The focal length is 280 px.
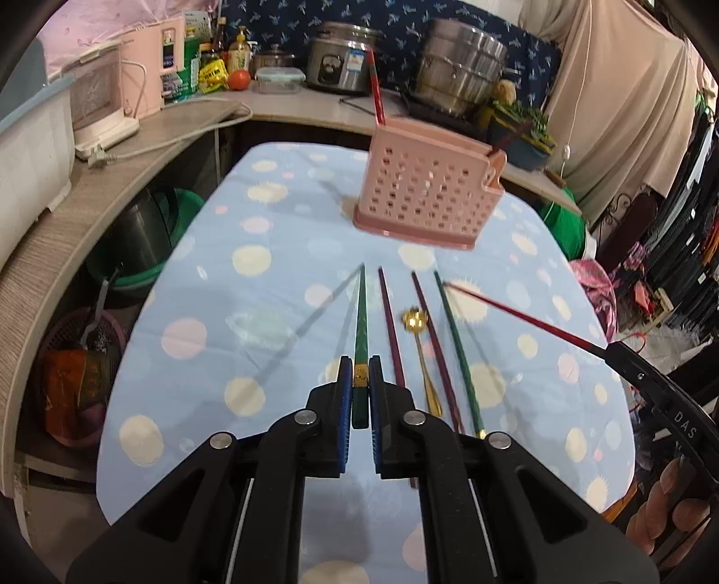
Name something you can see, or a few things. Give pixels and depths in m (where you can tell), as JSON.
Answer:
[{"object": "counter", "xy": [133, 144]}, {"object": "gold spoon", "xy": [420, 355], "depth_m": 0.263}, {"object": "pink perforated basket", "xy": [427, 198], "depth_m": 0.320}, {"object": "green chopstick", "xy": [361, 315]}]

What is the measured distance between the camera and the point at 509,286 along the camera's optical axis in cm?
35.4

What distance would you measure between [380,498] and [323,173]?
0.463 meters

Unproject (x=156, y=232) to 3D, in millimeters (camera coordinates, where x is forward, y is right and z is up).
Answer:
(467, -440, 127)

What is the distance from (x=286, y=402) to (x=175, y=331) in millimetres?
128

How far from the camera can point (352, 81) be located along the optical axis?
0.691 meters

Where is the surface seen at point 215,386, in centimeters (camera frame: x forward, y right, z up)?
(20.1, -12.2, -8.0)

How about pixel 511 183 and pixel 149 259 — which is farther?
pixel 511 183

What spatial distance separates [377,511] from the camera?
16.5 cm

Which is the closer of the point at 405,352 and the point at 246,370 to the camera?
the point at 246,370

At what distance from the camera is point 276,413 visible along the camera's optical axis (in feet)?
0.657

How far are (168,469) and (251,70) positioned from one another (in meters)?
1.148

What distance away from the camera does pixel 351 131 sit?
564 mm

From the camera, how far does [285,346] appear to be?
0.788 feet

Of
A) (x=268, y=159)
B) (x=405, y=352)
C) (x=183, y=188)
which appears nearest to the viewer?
(x=405, y=352)

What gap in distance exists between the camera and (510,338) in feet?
0.974

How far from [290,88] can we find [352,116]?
0.249 metres

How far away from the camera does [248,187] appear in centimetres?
38.0
